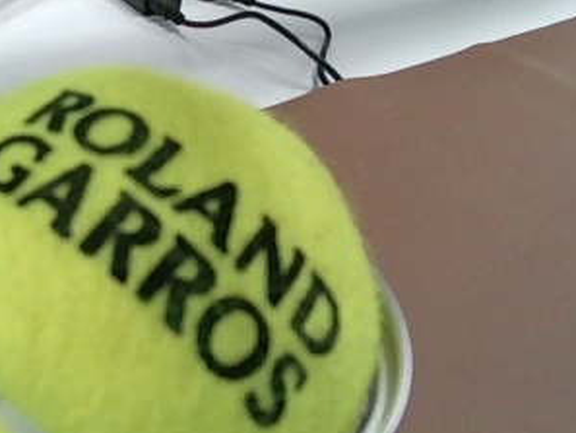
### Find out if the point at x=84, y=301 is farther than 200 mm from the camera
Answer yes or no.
No.

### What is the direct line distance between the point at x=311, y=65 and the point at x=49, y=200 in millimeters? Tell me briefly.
Around 618 mm.

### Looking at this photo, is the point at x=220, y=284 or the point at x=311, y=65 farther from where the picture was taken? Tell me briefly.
That's the point at x=311, y=65.

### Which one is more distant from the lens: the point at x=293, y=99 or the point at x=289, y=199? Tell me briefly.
My answer is the point at x=293, y=99.

